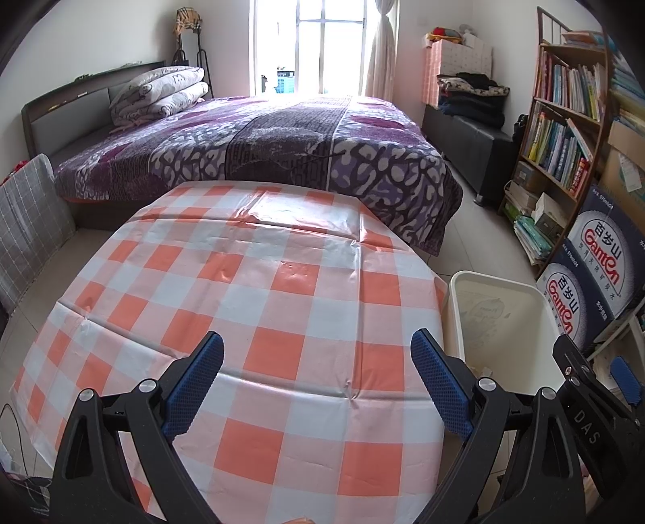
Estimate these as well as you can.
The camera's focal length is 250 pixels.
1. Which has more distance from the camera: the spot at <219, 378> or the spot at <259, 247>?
the spot at <259, 247>
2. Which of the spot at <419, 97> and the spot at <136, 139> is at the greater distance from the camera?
the spot at <419, 97>
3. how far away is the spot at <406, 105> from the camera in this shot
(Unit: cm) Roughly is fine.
193 centimeters
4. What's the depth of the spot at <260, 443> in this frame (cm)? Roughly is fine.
18 centimeters
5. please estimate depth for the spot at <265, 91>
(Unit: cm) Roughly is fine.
218 centimeters
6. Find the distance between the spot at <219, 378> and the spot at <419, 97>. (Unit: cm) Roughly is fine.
262 centimeters
